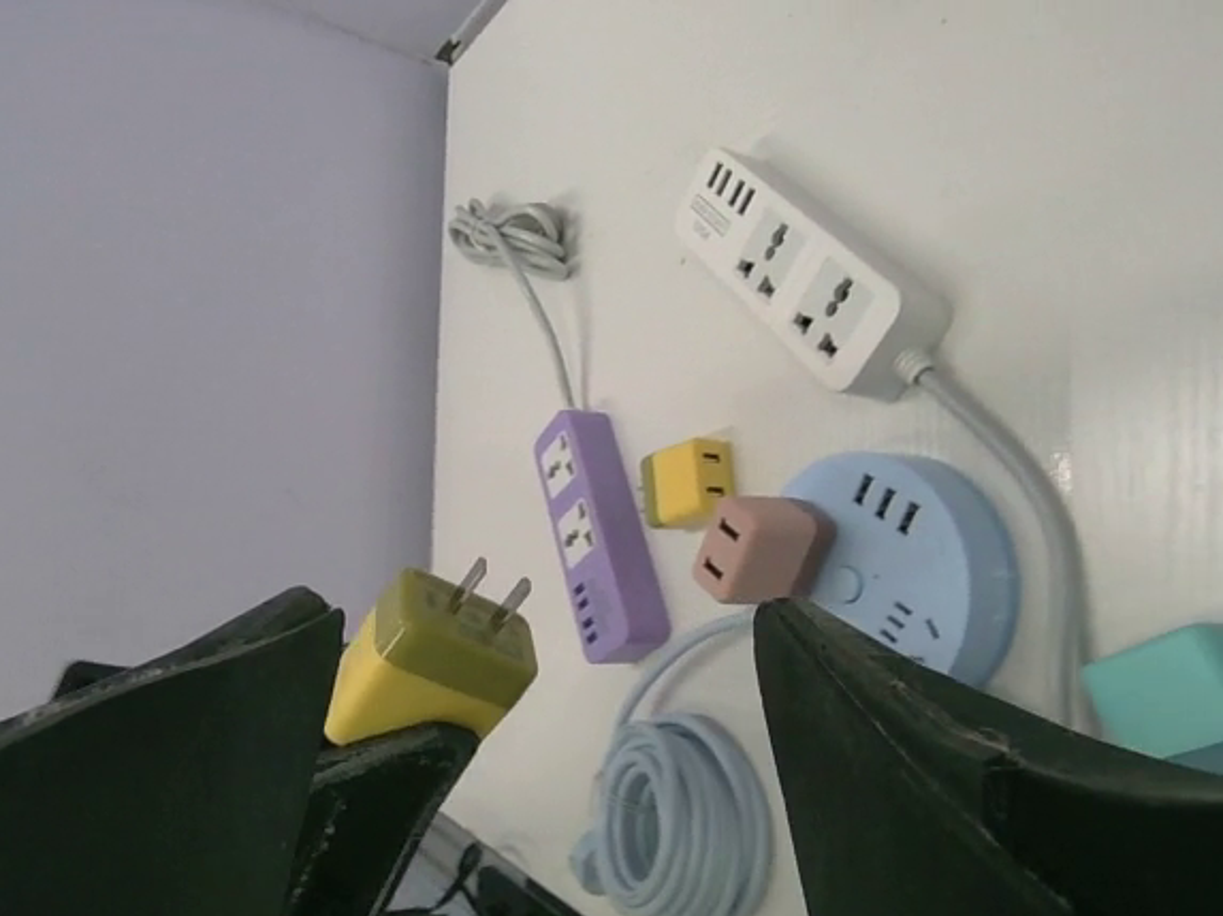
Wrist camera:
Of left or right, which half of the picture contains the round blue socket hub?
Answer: Right.
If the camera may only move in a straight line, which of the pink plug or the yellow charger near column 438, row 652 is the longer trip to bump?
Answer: The pink plug.
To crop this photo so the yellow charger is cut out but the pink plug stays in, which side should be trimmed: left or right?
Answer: Left.
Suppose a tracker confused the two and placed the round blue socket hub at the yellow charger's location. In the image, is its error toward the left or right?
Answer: Left.
